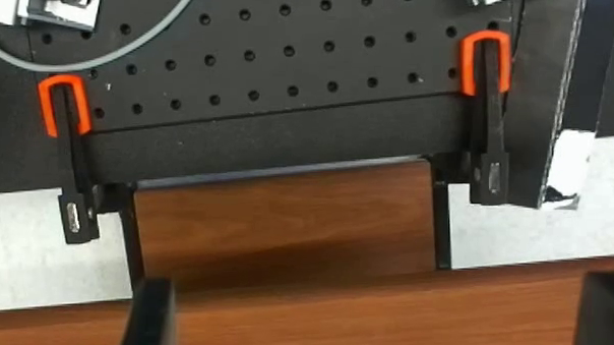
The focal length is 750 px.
Which one's further back, the spot at (x=139, y=151) or the spot at (x=100, y=282)? -> Comparing the spot at (x=139, y=151) with the spot at (x=100, y=282), the object at greater depth is the spot at (x=100, y=282).
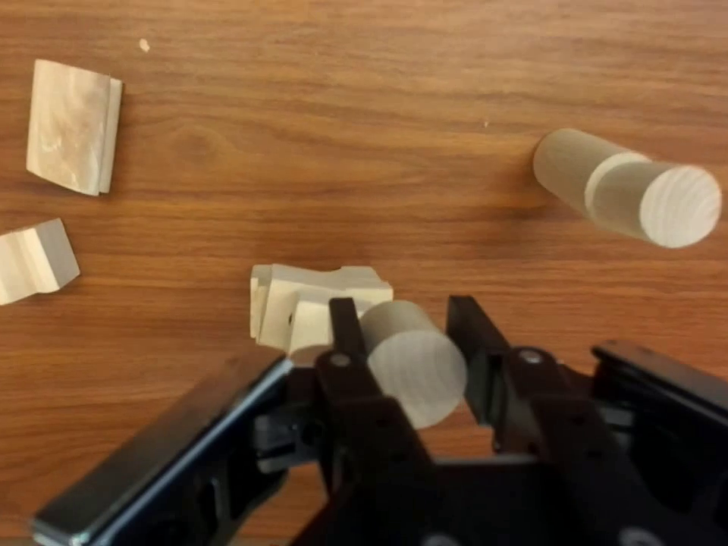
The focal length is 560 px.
Which one's further back, the spot at (x=393, y=380) or the spot at (x=590, y=43)? -> Comparing the spot at (x=393, y=380) with the spot at (x=590, y=43), the object at greater depth is the spot at (x=590, y=43).
